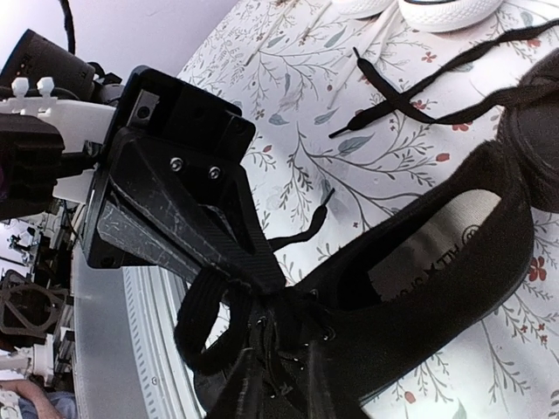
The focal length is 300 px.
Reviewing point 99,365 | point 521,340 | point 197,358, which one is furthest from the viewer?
point 99,365

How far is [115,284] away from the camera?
0.459 meters

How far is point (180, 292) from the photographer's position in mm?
318

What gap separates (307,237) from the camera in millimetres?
223

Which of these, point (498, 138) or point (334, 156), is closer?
point (498, 138)

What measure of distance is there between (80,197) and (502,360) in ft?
0.763

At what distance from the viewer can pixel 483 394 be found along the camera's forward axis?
0.110m

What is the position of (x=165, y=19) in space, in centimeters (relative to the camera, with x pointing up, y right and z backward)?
(42.3, -26.0, -54.2)

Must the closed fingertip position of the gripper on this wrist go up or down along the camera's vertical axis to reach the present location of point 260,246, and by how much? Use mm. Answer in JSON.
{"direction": "up", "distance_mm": 38}

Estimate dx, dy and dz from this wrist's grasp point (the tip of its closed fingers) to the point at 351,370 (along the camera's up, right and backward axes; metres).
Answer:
(-0.024, 0.032, -0.029)

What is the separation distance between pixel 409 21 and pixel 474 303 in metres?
0.204

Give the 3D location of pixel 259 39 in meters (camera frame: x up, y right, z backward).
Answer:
(0.245, -0.031, -0.386)

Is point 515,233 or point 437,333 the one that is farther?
point 437,333

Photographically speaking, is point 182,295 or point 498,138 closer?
point 498,138

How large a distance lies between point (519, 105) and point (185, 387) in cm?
35.4

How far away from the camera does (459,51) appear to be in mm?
178

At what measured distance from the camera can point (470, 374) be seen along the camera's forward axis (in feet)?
0.393

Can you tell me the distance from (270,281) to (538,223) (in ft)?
0.479

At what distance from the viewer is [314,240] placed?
0.720ft

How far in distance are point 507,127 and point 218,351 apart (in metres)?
0.153

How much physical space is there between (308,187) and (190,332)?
0.179 meters

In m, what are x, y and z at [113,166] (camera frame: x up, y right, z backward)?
(0.017, -0.068, -0.107)

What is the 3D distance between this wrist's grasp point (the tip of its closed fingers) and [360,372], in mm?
53

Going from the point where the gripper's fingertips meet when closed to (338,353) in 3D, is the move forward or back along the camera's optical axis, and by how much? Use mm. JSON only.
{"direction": "forward", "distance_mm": 28}

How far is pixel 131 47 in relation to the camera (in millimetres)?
551

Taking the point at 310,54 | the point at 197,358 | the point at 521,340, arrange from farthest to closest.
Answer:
the point at 310,54 > the point at 521,340 > the point at 197,358

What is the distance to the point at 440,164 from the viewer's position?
0.559 feet
